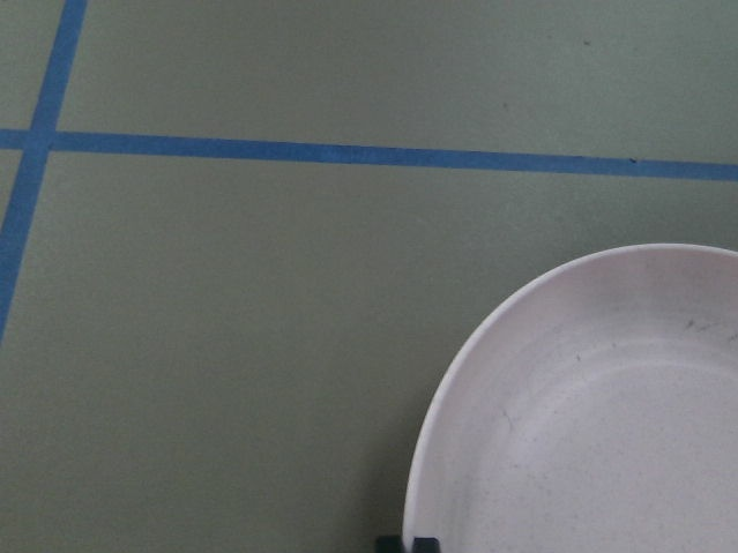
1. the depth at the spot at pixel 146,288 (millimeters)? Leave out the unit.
203
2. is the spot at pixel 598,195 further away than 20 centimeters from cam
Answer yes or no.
yes
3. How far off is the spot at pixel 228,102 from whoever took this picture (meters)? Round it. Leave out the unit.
0.24
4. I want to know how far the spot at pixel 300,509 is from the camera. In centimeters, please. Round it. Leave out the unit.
18
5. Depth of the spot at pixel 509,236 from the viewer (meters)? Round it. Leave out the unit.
0.23
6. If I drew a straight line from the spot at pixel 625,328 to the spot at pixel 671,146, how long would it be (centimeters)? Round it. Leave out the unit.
12
